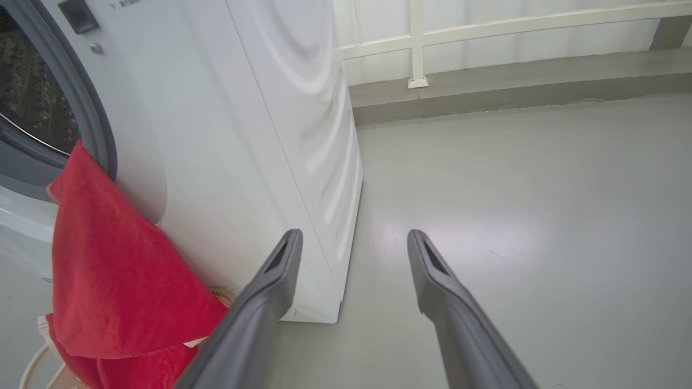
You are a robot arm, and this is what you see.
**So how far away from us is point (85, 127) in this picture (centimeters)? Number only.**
24.7

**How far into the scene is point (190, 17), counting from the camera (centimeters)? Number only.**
16.2

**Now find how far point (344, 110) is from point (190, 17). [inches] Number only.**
15.6

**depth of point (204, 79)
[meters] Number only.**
0.182

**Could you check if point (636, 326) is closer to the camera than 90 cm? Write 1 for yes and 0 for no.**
1

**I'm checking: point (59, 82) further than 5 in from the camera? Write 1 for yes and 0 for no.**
1

